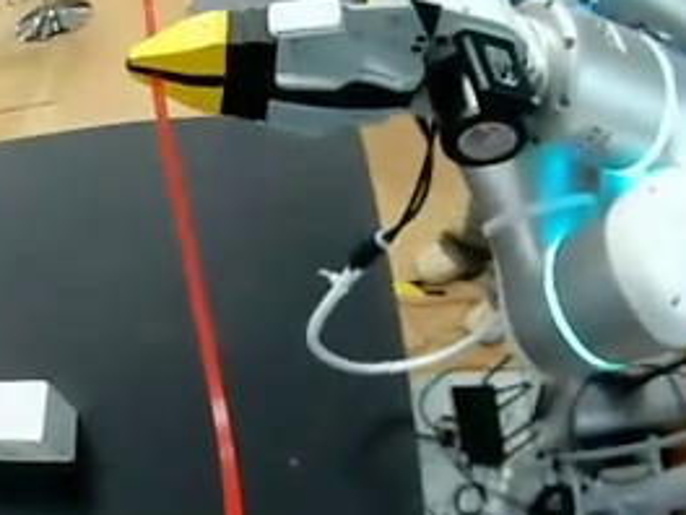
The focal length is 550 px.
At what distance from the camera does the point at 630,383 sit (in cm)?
118.9

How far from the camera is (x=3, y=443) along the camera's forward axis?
1.477 feet

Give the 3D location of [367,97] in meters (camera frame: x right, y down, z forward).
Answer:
(0.014, -0.079, 0.263)

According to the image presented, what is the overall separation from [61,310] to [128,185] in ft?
0.703

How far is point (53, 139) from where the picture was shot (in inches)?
31.08

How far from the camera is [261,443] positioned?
1.920 ft

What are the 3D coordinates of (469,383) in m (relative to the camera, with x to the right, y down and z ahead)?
(0.330, 0.310, 1.370)

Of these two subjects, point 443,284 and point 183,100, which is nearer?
point 183,100

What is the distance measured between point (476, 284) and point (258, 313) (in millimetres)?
1164

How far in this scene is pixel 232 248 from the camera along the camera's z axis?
71.6 centimetres

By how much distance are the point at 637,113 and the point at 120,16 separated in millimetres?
2534

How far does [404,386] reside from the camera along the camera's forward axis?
0.651 metres

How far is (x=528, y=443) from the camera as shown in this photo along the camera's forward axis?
4.261ft

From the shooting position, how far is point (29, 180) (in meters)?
0.739

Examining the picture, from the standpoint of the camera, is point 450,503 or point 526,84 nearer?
point 526,84

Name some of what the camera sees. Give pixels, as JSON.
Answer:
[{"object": "red tape", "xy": [203, 339]}]

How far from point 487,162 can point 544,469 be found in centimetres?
120.6

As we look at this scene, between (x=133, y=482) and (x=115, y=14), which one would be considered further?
(x=115, y=14)
